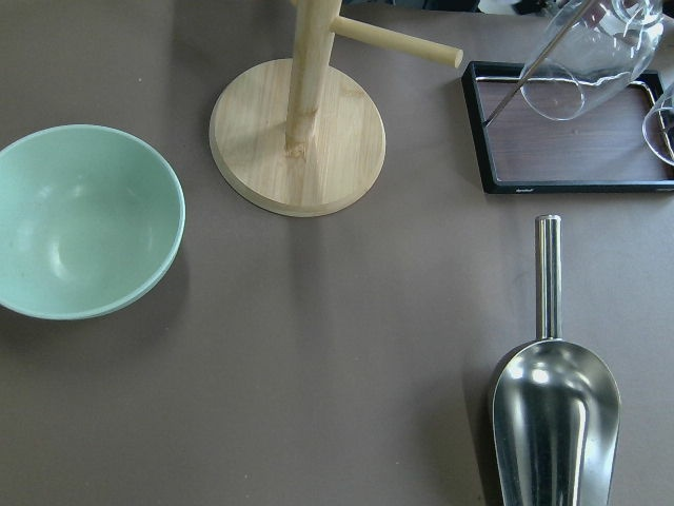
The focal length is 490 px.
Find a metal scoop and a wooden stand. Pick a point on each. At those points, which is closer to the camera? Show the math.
Metal scoop: pixel (555, 400), depth ≈ 35.4 cm
Wooden stand: pixel (298, 139), depth ≈ 39.8 cm
Comparison: 35.4 < 39.8
Answer: metal scoop
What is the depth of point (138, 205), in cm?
35.5
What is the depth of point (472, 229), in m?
0.419
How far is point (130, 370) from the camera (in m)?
0.336
